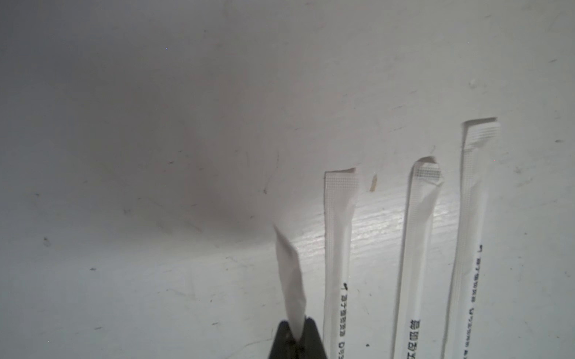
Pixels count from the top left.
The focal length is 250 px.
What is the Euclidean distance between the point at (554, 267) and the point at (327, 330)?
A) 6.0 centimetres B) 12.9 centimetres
B)
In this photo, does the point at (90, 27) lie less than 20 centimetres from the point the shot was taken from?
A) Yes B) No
A)
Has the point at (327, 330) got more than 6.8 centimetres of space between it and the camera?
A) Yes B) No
A)
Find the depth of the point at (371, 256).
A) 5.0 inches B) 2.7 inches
A)
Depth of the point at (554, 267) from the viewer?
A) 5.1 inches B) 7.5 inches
A)
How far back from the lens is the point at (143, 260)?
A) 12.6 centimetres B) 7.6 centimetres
A)
